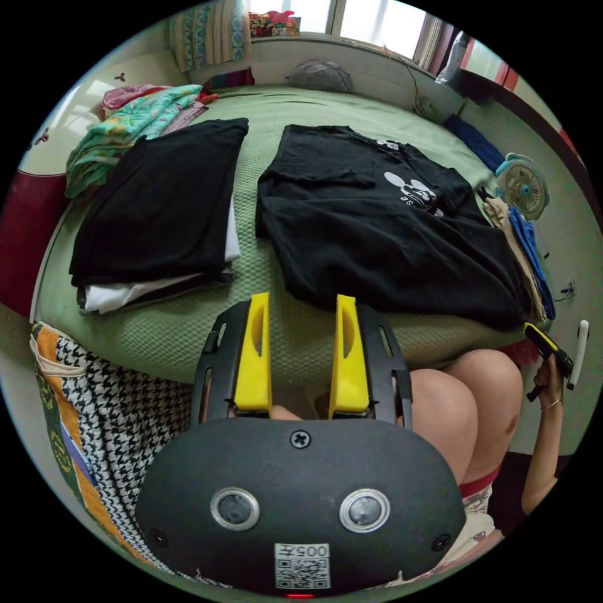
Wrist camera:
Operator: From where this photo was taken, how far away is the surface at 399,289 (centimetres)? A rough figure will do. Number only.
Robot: 17
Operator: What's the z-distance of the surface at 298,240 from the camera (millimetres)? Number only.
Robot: 166
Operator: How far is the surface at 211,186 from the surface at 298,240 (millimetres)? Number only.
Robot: 125
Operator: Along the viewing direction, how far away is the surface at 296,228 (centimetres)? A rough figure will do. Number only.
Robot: 17
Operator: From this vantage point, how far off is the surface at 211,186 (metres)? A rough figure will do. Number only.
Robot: 0.16
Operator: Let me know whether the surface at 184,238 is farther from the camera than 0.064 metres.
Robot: Yes
